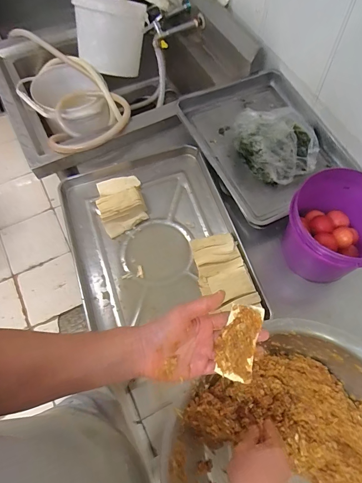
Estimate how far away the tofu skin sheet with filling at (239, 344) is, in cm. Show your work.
Edge pixels: (246, 305), (230, 380)
Actual span ≈ 11.0 cm
Apparent span = sqrt((246 - 230)^2 + (380 - 305)^2) = 77 px
Focal length ≈ 320 px
Depth = focal length * actual span / apparent span = 320 * 11.0 / 77 = 45.7 cm
